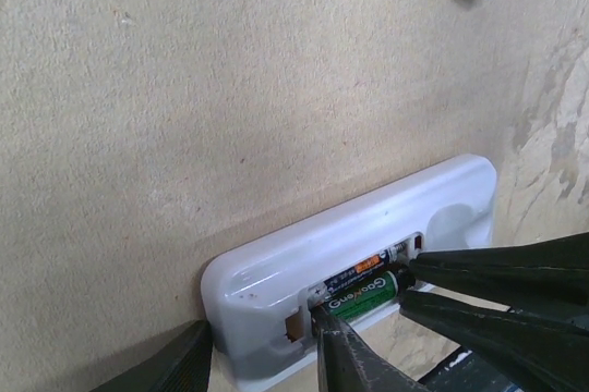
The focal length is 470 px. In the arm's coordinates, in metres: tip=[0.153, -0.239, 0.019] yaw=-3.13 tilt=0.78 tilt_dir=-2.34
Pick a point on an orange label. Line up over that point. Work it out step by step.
Orange label: pixel (373, 259)
Going straight down, the gripper lands at: (270, 323)
Offset right in the picture ≈ 0.038 m
Offset up in the picture ≈ 0.016 m
Picture right, in the arm's axes = (cos(yaw), sin(yaw)) = (cos(-3.13), sin(-3.13)) = (-1.000, -0.012)
Picture up, in the arm's axes = (-sin(yaw), cos(yaw)) = (0.012, -1.000)
Move = offset right * picture right + offset up * picture up = 0.038 * (-1.000, -0.012) + 0.016 * (0.012, -1.000) = (-0.038, -0.016) m
New position = tip + move = (0.153, -0.239) + (-0.038, -0.016) = (0.115, -0.255) m
Length of the move = sqrt((-0.038)^2 + (-0.016)^2) = 0.041 m
Already lined up (within 0.02 m)? 0.041 >= 0.02, so no
